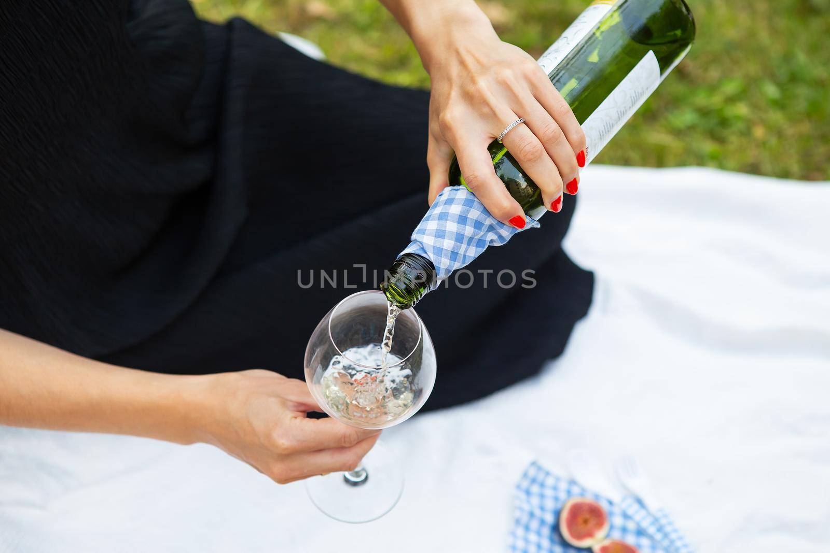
[request] The clear wine glass at (x=367, y=396) or pixel (x=384, y=159): which one is farther away from the camera?
[reply] pixel (x=384, y=159)
[request] Check which of pixel (x=39, y=452) and pixel (x=510, y=164) is farther from the camera.
[reply] pixel (x=39, y=452)
[request] Give me the range from the camera to pixel (x=429, y=428). Measure in inches. Number only.
[reply] 37.6
[request] Report the point-to-point distance between pixel (x=510, y=164) and the clear wine glass at (x=367, y=396). Measure in inches. Number only.
[reply] 8.0
[request] How distant is pixel (x=429, y=428) from pixel (x=384, y=159)? Measure in inches. Number only.
[reply] 10.6
